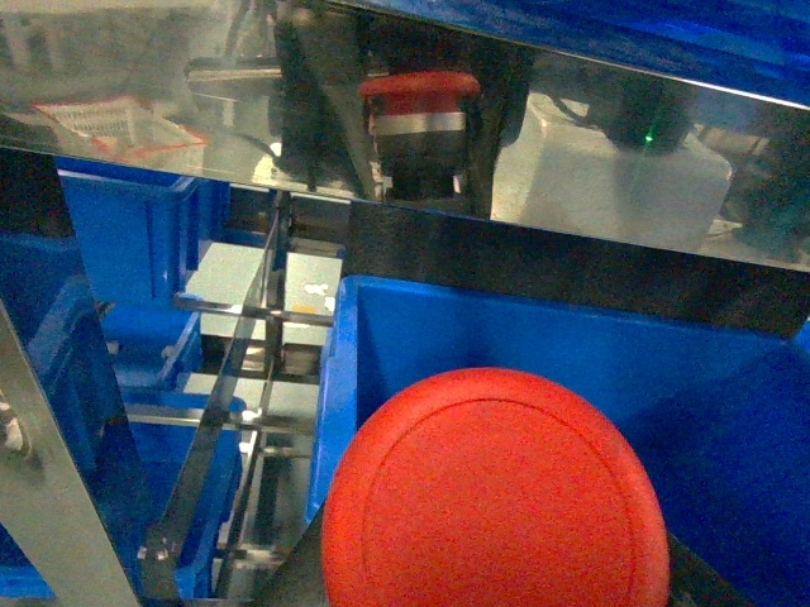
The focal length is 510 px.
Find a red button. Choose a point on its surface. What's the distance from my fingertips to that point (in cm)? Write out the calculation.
Where the fingertips would meet: at (460, 430), depth ≈ 10.0 cm
Red button: at (494, 498), depth ≈ 6.4 cm
Forward = object depth - fingertip depth = 6.4 - 10.0 = -3.6 cm
Right of the fingertips ≈ 0.1 cm
Down from the fingertips ≈ 0.1 cm
Distance = sqrt(forward^2 + right^2 + down^2) = sqrt((-3.6)^2 + 0.1^2 + 0.1^2) = 3.6 cm
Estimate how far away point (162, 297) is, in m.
0.66
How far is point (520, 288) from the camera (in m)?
0.48
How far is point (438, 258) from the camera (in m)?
0.45
